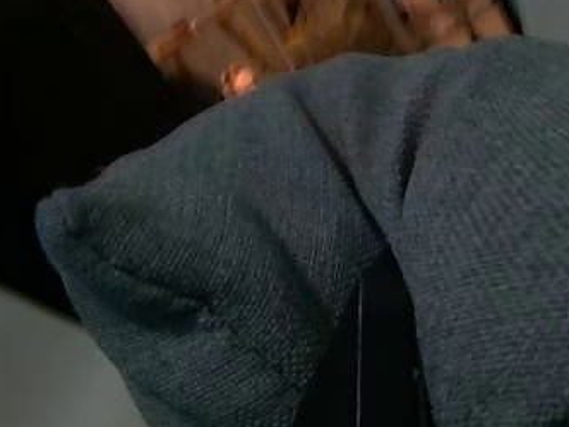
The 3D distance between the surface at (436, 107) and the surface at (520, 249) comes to 3.5 cm.
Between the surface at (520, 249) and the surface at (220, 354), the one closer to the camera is the surface at (520, 249).
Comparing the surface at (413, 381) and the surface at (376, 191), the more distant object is the surface at (376, 191).
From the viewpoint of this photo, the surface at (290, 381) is 9.2 cm away.
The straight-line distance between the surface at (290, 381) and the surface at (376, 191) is 2.9 cm.
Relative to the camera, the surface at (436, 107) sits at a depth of 9.6 cm.
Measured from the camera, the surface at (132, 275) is 9.6 cm away.
